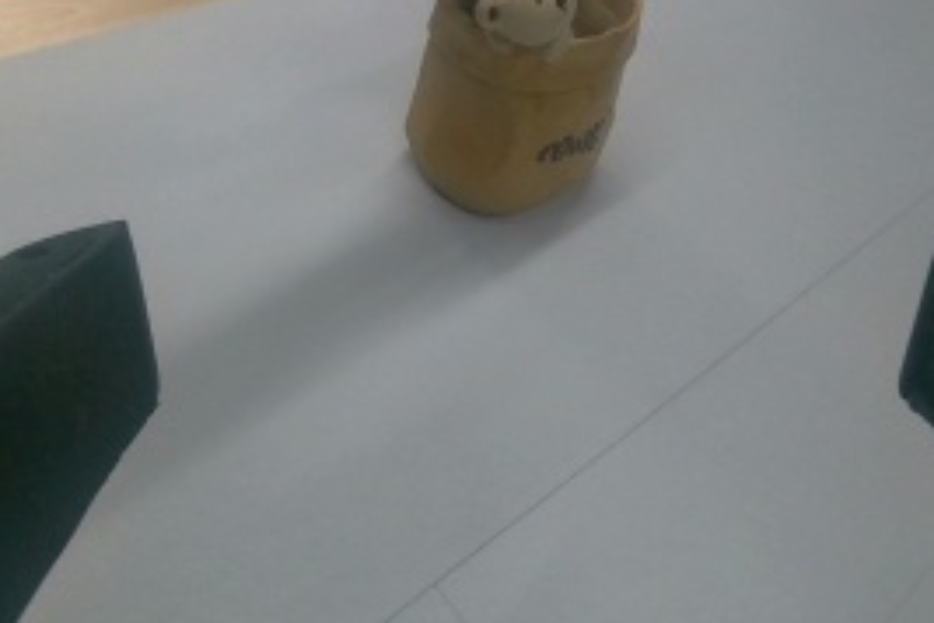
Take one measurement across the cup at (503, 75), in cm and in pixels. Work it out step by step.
Real size ~ 7.5 cm
Edges: (425, 56), (615, 104)
Size in the image = sqrt((615 - 425)**2 + (104 - 56)**2) = 196 px
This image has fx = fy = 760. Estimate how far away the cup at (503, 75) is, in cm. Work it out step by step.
Distance from the camera = focal length * real size / size in the image = 760 * 7.5 / 196 = 29.1 cm
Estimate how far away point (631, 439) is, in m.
0.254
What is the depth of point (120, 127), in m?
0.318
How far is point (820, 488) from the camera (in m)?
0.253
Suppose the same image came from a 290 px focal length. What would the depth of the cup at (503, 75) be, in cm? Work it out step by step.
Distance from the camera = focal length * real size / size in the image = 290 * 7.5 / 196 = 11.1 cm
